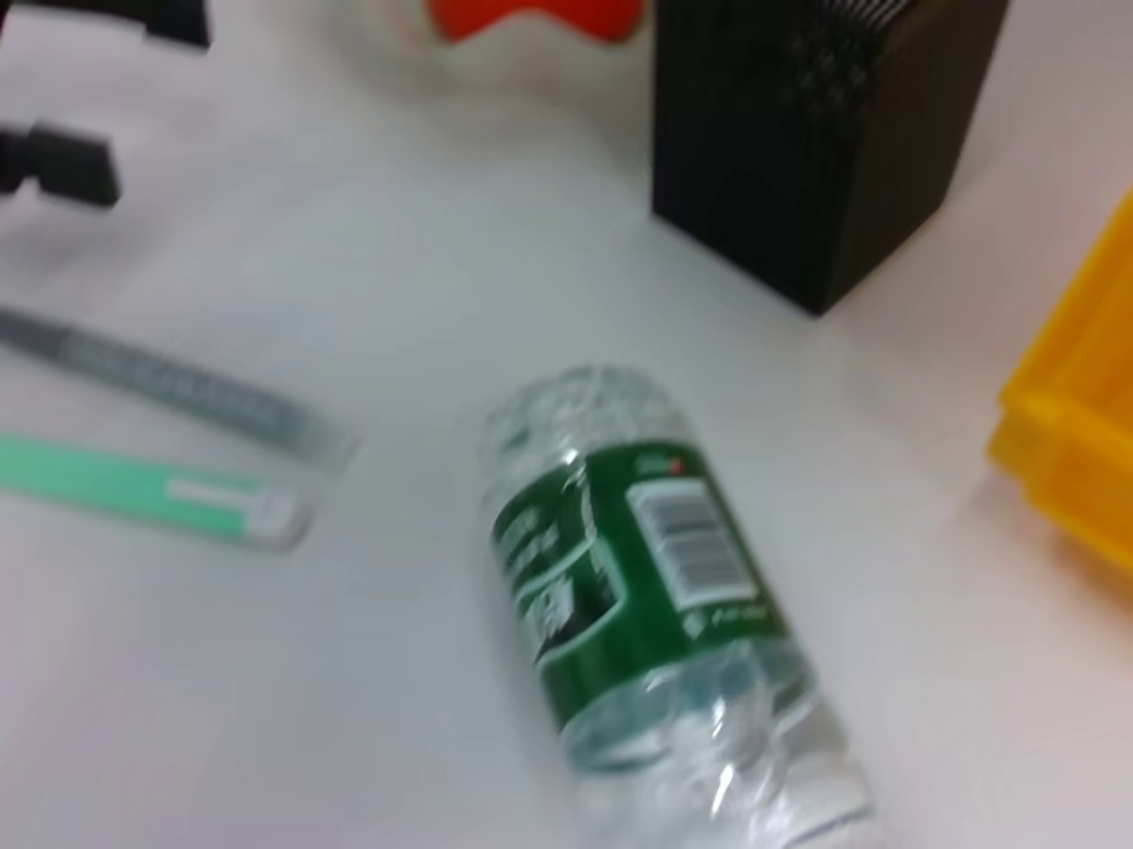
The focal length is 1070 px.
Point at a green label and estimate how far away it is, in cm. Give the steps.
Location: (611, 566)
Opposite edges: (517, 614), (735, 526)
Size in pixels = sqrt((735 - 517)^2 + (614 - 526)^2) = 235 px
True size: about 5.4 cm
Distance = focal length * true size / size in pixels = 1070 * 5.4 / 235 = 24.6 cm
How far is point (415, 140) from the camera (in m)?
0.40
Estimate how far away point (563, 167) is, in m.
0.39
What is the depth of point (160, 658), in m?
0.29
